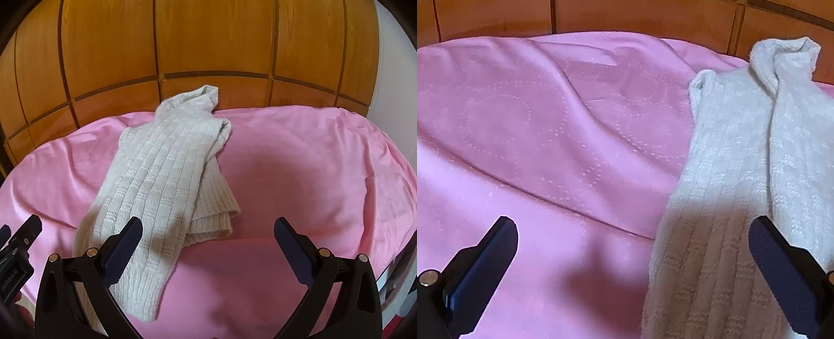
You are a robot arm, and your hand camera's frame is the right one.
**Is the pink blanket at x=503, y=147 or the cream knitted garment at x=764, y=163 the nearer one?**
The cream knitted garment

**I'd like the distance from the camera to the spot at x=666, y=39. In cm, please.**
53.6 cm

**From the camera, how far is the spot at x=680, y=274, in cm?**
20.0 cm

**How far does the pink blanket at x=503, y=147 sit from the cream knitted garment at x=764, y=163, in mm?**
293 mm

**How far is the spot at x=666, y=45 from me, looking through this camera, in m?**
0.490 m

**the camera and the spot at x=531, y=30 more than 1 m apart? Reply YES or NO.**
NO

